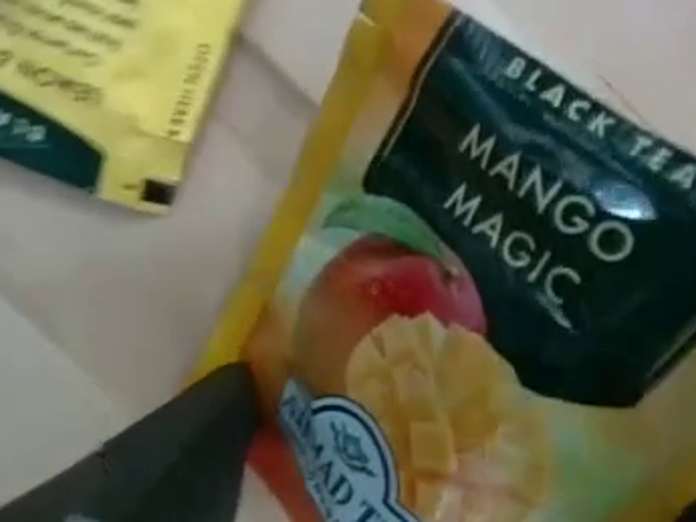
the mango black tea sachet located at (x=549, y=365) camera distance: 61 millimeters.
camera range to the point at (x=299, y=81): 79 millimeters.
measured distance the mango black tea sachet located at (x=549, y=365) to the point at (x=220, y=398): 44 millimeters.
